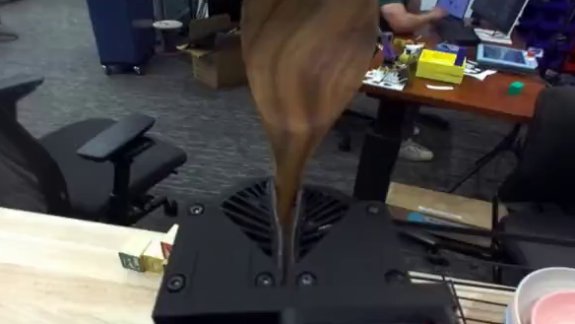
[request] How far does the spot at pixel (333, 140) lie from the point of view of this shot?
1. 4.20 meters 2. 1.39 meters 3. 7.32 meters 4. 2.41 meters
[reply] 4.
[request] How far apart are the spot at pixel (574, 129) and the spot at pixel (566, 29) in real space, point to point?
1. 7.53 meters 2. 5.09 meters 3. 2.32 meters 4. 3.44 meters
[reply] 3.
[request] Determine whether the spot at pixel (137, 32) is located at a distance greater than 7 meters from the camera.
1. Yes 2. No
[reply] 2.
